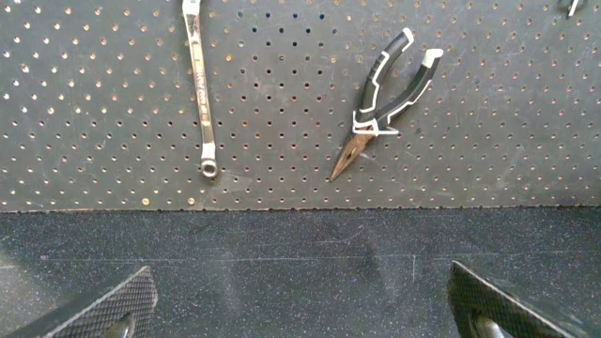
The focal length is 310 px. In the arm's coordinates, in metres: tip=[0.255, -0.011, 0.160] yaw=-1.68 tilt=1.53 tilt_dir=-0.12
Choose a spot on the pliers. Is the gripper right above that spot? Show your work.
Pliers: at (372, 120)
Spot straight below the gripper: below the image
Gap right in the image ≈ 0.068 m
Gap up in the image ≈ 0.236 m
Image right, in the arm's axes = (cos(yaw), sin(yaw)) = (cos(-1.68), sin(-1.68)) = (-0.109, -0.994)
Image up, in the arm's axes = (-sin(yaw), cos(yaw)) = (0.994, -0.109)
Move = gap right · image right + gap up · image up = 0.068 · (-0.109, -0.994) + 0.236 · (0.994, -0.109) = (0.227, -0.093) m
Goal = tip + move = (0.255, -0.011) + (0.227, -0.093) = (0.482, -0.104) m
Distance to move = √(0.227² + (-0.093)²) = 0.245 m
Lined up (within 0.02 m)? 0.245 ≥ 0.02, so no
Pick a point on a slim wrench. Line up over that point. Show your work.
Slim wrench: at (191, 14)
Spot straight below the gripper: below the image
Gap right in the image ≈ -0.109 m
Gap up in the image ≈ 0.229 m
Image right, in the arm's axes = (cos(yaw), sin(yaw)) = (cos(-1.68), sin(-1.68)) = (-0.109, -0.994)
Image up, in the arm's axes = (-sin(yaw), cos(yaw)) = (0.994, -0.109)
Move = gap right · image right + gap up · image up = -0.109 · (-0.109, -0.994) + 0.229 · (0.994, -0.109) = (0.240, 0.083) m
Goal = tip + move = (0.255, -0.011) + (0.240, 0.083) = (0.495, 0.072) m
Distance to move = √(0.240² + 0.083²) = 0.254 m
Lined up before moving (within 0.02 m)? 0.254 ≥ 0.02, so no
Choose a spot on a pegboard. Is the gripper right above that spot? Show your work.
Pegboard: at (495, 146)
Spot straight below the gripper: below the image
Gap right in the image ≈ 0.216 m
Gap up in the image ≈ 0.260 m
Image right, in the arm's axes = (cos(yaw), sin(yaw)) = (cos(-1.68), sin(-1.68)) = (-0.109, -0.994)
Image up, in the arm's axes = (-sin(yaw), cos(yaw)) = (0.994, -0.109)
Move = gap right · image right + gap up · image up = 0.216 · (-0.109, -0.994) + 0.260 · (0.994, -0.109) = (0.235, -0.243) m
Goal = tip + move = (0.255, -0.011) + (0.235, -0.243) = (0.490, -0.254) m
Distance to move = √(0.235² + (-0.243)²) = 0.338 m
Lined up (within 0.02 m)? 0.338 ≥ 0.02, so no
